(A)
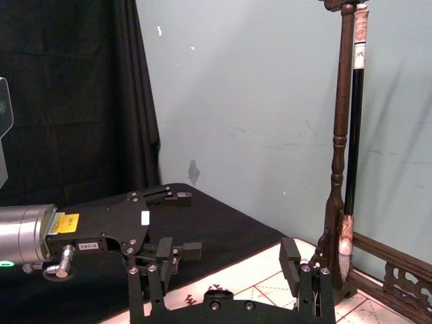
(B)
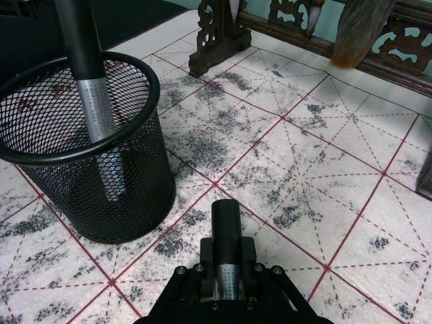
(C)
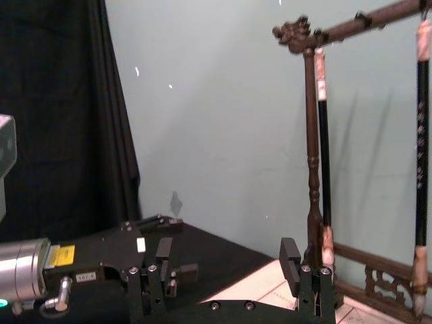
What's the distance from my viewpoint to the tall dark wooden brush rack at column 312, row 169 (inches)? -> 12.0 inches.
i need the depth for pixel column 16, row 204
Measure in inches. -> 28.5 inches.
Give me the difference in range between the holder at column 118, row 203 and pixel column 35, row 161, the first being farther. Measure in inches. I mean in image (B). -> 1.8 inches.
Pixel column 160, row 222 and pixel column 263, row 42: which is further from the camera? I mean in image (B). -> Pixel column 263, row 42.
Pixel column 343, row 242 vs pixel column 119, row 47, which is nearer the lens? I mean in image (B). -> Pixel column 343, row 242.
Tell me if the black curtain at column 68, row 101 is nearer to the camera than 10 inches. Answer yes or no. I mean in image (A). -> No.
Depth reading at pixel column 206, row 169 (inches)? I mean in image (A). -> 27.2 inches.
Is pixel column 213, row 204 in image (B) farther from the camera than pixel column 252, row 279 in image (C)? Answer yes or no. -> No.
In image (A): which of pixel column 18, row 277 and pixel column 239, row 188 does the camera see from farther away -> Pixel column 239, row 188.
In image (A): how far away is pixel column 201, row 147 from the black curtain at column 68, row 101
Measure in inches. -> 16.9 inches.
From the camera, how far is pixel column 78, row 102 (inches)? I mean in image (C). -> 33.0 inches.
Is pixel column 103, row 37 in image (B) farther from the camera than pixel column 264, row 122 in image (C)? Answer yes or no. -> No.
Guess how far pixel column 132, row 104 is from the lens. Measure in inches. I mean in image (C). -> 33.9 inches.
